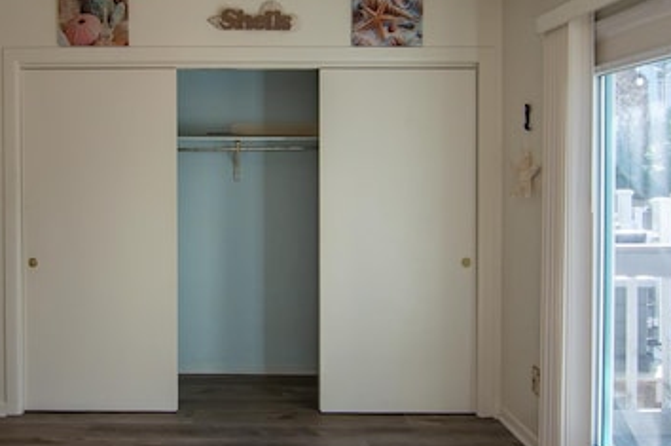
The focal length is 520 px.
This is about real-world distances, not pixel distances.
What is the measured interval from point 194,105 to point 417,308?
1.96 metres

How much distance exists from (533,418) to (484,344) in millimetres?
455

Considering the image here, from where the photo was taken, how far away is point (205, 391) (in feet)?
11.2

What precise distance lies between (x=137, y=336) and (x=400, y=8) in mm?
2456

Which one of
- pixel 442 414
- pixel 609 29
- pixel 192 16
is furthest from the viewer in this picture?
pixel 442 414

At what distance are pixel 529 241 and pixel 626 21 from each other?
115 cm

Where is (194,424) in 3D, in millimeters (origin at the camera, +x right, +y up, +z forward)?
(-825, -1137, 2994)

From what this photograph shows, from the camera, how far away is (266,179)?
3.62 m

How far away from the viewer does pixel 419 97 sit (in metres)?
3.16

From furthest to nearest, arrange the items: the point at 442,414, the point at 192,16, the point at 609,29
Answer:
the point at 442,414, the point at 192,16, the point at 609,29

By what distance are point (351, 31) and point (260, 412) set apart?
231cm

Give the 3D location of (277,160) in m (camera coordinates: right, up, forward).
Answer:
(-0.42, 0.44, 3.62)

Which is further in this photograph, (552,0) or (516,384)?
(516,384)

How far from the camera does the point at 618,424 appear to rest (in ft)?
8.40

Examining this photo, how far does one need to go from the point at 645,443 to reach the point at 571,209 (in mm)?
936

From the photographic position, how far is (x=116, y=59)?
110 inches

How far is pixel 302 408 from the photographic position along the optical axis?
10.8 ft

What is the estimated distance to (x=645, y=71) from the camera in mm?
2234

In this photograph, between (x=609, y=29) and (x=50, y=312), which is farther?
(x=50, y=312)

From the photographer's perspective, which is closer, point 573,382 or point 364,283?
point 573,382

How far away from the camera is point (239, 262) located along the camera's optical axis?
365 centimetres

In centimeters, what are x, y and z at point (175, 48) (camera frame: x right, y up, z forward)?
(-93, 101, 284)

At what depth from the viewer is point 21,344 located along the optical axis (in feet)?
9.44
